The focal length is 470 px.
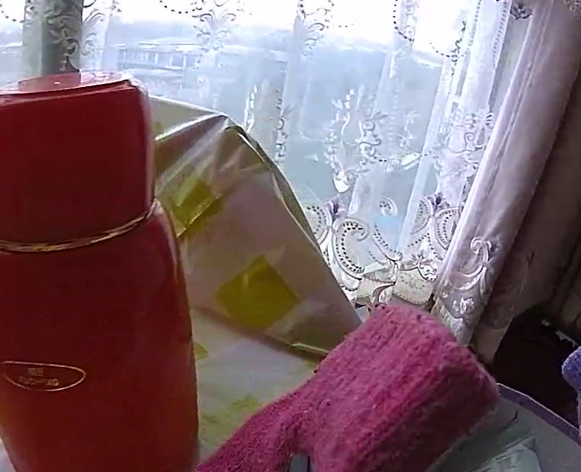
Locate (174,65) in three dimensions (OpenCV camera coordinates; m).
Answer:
(-0.192, -0.291, 0.734)

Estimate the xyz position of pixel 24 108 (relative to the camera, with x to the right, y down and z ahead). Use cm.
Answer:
(-10.7, -5.7, 16.6)

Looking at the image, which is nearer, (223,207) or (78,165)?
(78,165)

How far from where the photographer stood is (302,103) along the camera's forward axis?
0.878m

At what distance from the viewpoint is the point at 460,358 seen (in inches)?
3.27

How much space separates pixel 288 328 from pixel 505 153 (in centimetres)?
89.8

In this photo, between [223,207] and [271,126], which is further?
[271,126]

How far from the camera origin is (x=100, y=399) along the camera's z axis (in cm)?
19.8

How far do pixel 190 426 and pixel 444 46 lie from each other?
0.958m

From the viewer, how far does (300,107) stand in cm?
88.5

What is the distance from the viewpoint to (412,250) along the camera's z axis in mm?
1286

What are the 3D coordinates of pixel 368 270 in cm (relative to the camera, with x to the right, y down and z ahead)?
(20.7, 8.9, 124.0)

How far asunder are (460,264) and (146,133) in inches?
45.30

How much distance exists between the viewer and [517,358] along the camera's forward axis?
1.471 m

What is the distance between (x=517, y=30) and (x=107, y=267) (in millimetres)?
1211

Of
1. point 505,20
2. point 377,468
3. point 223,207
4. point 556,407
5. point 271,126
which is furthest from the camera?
point 556,407

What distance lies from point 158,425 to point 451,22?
99.8 centimetres

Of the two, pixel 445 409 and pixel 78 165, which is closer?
pixel 445 409

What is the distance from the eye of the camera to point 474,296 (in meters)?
1.162

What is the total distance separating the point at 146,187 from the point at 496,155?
42.64 inches

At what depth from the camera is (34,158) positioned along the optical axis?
17.1 centimetres

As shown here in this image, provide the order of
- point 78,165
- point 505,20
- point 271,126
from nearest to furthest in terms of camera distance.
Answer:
1. point 78,165
2. point 271,126
3. point 505,20

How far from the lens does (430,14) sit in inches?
35.16
